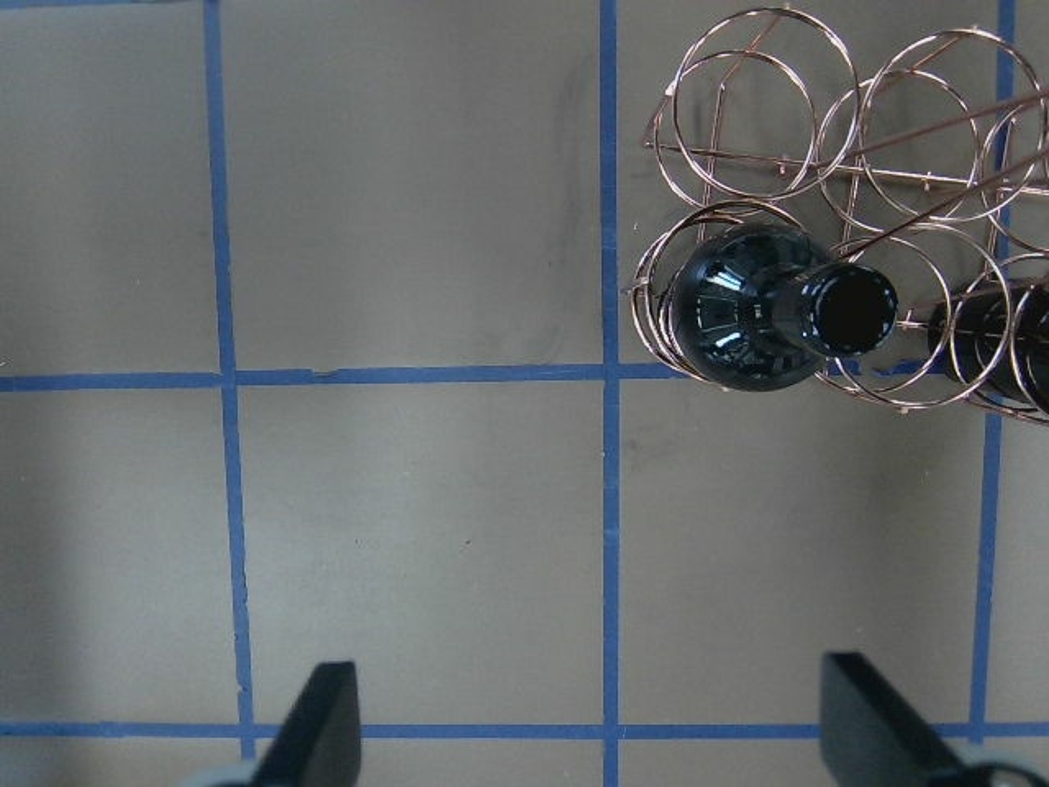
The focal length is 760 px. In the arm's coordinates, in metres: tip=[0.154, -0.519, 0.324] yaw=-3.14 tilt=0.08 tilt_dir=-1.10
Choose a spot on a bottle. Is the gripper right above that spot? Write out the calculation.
Bottle: at (762, 304)
Going straight down, the gripper lands at: (567, 463)
Offset right in the image ≈ 0.070 m
Offset up in the image ≈ 0.084 m
Image right, in the arm's axes = (cos(yaw), sin(yaw)) = (cos(-3.14), sin(-3.14)) = (-1.000, -0.002)
Image up, in the arm's axes = (-sin(yaw), cos(yaw)) = (0.002, -1.000)
Move = offset right · image right + offset up · image up = 0.070 · (-1.000, -0.002) + 0.084 · (0.002, -1.000) = (-0.070, -0.084) m
Goal = tip + move = (0.154, -0.519) + (-0.070, -0.084) = (0.084, -0.603) m
Length of the move = √((-0.070)² + (-0.084)²) = 0.109 m
Lined up (within 0.02 m)? 0.109 ≥ 0.02, so no
